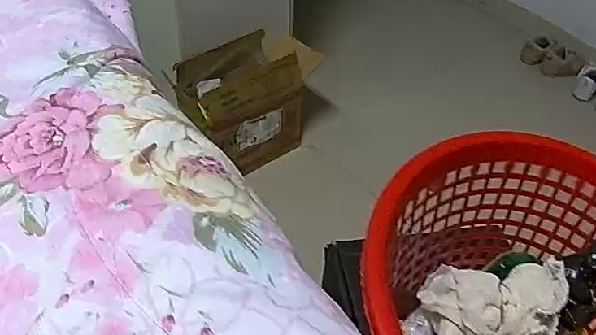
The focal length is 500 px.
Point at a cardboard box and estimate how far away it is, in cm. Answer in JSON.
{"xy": [240, 93], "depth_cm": 104.3}
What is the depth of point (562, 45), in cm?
151.6
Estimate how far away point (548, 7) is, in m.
1.61
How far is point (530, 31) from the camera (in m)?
1.71
